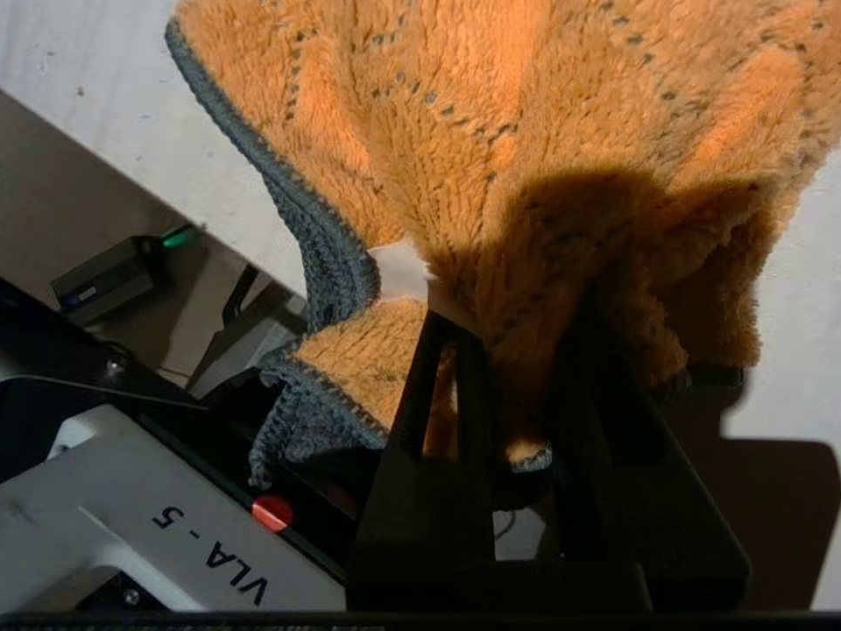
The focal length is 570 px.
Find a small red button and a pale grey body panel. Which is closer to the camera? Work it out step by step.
Small red button: pixel (272, 513), depth ~ 27.9 cm
Pale grey body panel: pixel (83, 526), depth ~ 22.6 cm
Compare the depths: 22.6 < 27.9
Closer: pale grey body panel
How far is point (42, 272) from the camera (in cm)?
105.0
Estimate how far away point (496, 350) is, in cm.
10.6
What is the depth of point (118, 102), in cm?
14.6
